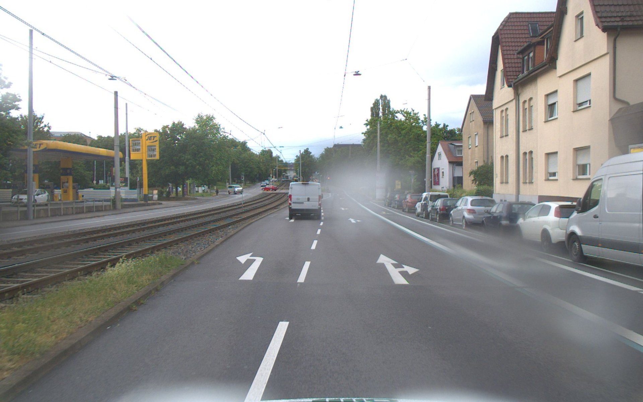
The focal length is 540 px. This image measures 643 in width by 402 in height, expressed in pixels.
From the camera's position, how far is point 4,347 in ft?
15.8

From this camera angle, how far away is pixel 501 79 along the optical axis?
1535 inches

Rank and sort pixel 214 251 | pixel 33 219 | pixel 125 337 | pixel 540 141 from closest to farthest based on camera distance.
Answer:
pixel 125 337 < pixel 214 251 < pixel 540 141 < pixel 33 219

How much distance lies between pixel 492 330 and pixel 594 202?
27.4 feet

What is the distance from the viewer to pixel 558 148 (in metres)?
29.3

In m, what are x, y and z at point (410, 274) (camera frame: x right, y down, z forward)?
(1.69, 1.46, 10.87)

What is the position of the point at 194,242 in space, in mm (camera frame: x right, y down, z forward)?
(-4346, 1387, 17798)

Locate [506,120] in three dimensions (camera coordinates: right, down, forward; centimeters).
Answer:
(1278, -522, 3845)

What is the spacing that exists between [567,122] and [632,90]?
460 centimetres

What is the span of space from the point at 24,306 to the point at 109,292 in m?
1.09

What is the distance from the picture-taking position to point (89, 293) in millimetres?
7733

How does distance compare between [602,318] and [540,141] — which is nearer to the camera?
[602,318]

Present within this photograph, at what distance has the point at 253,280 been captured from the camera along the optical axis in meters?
9.79

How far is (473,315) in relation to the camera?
718cm

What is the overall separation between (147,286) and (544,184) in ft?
90.9

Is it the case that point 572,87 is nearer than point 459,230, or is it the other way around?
point 459,230

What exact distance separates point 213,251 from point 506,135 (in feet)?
94.7

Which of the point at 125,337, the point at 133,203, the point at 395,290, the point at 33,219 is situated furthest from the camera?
the point at 133,203

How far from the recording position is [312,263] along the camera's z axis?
40.3ft

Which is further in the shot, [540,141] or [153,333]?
[540,141]

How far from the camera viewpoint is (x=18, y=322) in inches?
222

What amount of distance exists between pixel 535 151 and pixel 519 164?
2585 mm

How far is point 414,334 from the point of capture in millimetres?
6118
